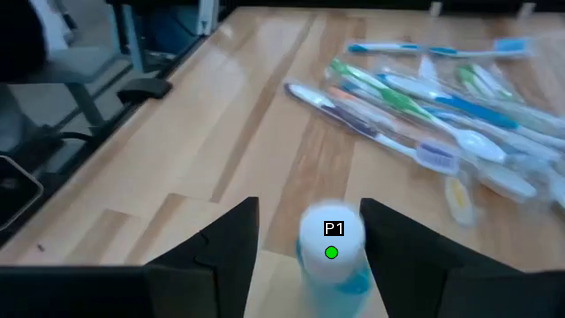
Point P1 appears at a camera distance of nine centimetres.
